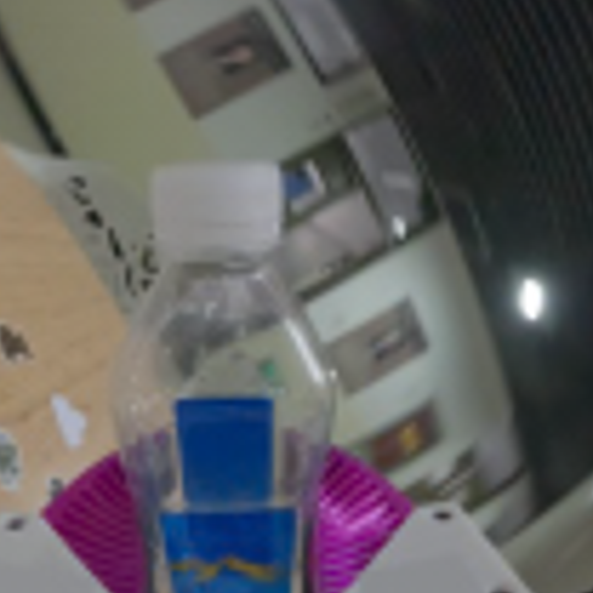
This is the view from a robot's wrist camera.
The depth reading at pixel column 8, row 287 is 60 centimetres.
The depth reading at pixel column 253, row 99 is 361 centimetres.
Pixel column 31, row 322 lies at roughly 63 centimetres from the camera.
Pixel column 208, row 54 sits 341 centimetres from the camera.
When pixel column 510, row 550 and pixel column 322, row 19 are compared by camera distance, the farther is pixel column 322, row 19.
